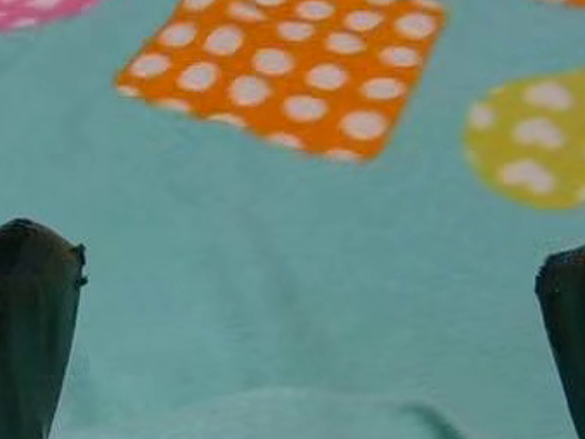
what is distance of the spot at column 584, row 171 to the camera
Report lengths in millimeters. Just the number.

305

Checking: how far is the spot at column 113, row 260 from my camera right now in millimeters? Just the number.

265

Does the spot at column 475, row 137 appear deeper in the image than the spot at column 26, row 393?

yes

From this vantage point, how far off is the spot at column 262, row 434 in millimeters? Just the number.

209

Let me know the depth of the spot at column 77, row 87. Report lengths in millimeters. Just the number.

338

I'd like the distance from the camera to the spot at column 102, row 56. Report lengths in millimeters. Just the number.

357

